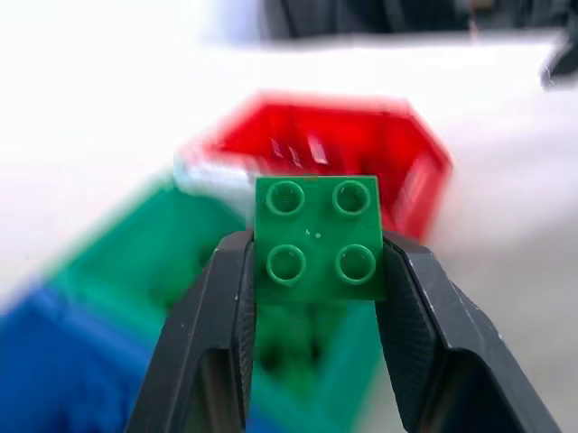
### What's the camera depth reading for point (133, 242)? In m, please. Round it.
0.21 metres

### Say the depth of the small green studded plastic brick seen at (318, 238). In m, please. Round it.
0.09 metres

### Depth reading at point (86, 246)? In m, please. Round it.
0.19 metres

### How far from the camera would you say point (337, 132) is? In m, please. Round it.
0.32 metres

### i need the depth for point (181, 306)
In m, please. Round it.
0.06 metres

